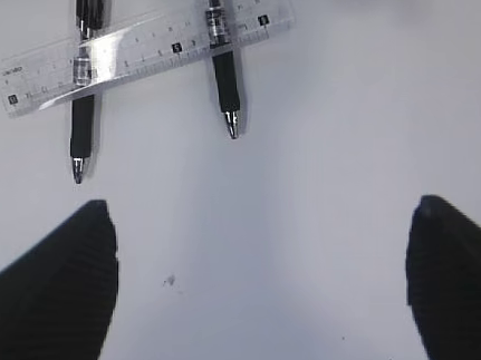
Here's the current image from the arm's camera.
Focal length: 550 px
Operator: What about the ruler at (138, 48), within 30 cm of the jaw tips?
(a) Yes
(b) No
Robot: (a) Yes
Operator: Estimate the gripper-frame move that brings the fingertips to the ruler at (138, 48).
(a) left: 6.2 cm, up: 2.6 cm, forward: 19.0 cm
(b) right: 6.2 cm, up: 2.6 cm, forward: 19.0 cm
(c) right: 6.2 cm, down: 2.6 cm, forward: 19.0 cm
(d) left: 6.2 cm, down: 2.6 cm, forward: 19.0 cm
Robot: (d) left: 6.2 cm, down: 2.6 cm, forward: 19.0 cm
